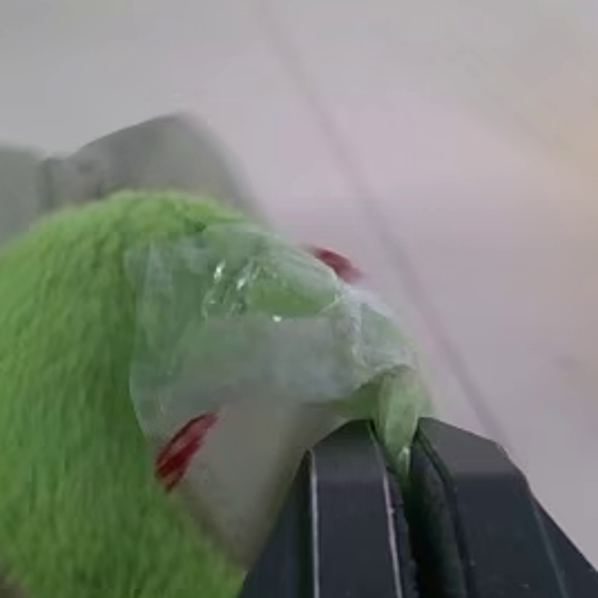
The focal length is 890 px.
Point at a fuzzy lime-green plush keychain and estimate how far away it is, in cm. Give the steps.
Position in the image: (143, 309)
Edges: (23, 597), (280, 241)
Size in the image = sqrt((280 - 23)^2 + (597 - 241)^2) = 439 px
Actual size ≈ 5.3 cm
Depth = focal length * actual size / size in the image = 890 * 5.3 / 439 = 10.7 cm
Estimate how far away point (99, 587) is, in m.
0.10
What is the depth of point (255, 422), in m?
0.10
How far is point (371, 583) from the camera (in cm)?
6.6
